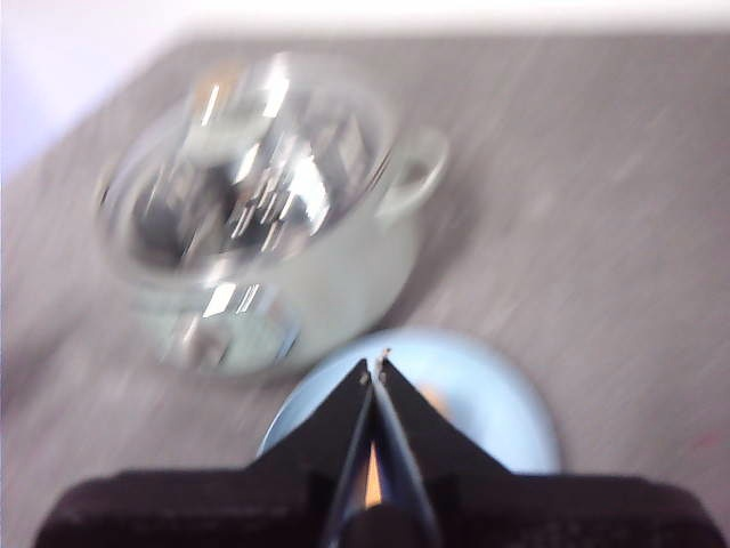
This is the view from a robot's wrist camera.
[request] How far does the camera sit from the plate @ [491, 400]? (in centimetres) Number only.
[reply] 37.2
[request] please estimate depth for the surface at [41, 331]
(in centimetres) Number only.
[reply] 53.4
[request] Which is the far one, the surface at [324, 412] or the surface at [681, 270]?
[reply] surface at [681, 270]
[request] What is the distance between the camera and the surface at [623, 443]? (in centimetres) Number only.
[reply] 33.9
